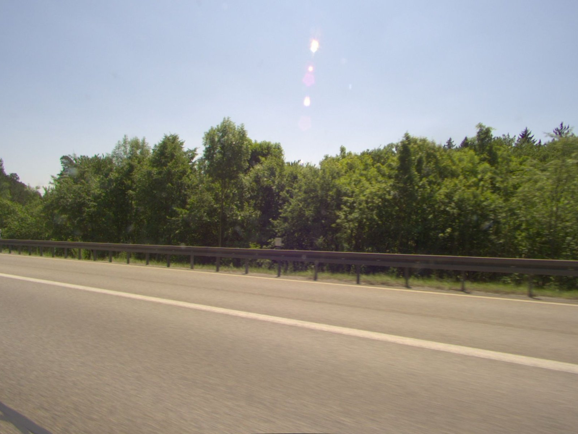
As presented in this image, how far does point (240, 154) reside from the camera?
2108 centimetres

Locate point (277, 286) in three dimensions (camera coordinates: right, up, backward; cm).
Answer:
(-29, -164, -868)

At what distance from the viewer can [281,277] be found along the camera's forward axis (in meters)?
10.9

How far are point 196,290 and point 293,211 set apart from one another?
32.6 ft

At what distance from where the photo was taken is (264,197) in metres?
20.1

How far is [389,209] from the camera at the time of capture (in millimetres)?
16246

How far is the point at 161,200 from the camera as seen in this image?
24640 mm

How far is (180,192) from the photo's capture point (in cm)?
2570

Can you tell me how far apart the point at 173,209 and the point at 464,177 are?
63.3 ft

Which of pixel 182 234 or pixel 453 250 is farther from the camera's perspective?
pixel 182 234

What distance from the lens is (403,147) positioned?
1537cm

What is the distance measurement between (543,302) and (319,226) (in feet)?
36.0

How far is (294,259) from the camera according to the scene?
34.5ft

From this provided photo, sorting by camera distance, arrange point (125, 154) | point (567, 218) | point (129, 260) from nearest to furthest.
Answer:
1. point (567, 218)
2. point (129, 260)
3. point (125, 154)

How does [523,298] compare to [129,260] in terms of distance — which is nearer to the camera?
[523,298]

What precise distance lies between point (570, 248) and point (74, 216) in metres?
31.1

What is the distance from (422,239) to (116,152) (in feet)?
80.7

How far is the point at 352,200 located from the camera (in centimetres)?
1556

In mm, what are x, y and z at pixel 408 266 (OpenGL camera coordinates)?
(2942, -1172, -8729)

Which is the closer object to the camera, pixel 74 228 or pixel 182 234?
pixel 182 234

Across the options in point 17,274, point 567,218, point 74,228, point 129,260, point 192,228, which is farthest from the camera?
point 74,228

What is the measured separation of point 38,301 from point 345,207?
38.4 ft

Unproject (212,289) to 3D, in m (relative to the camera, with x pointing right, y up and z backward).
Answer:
(-1.83, -1.66, -8.47)
